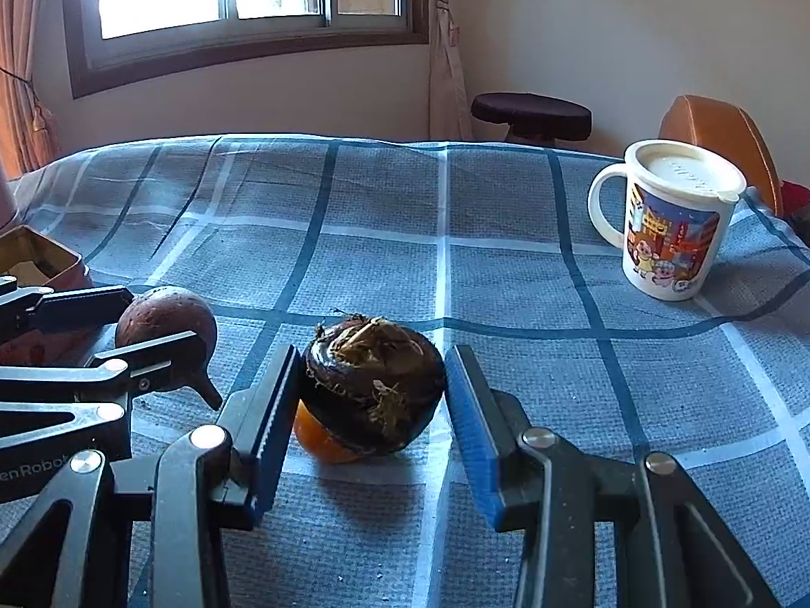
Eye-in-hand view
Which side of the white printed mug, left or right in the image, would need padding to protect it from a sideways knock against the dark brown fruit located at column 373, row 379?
Left
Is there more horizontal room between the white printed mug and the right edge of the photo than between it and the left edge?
No
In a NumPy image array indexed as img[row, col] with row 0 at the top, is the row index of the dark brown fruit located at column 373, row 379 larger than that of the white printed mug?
Yes
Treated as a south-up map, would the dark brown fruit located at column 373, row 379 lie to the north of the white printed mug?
Yes
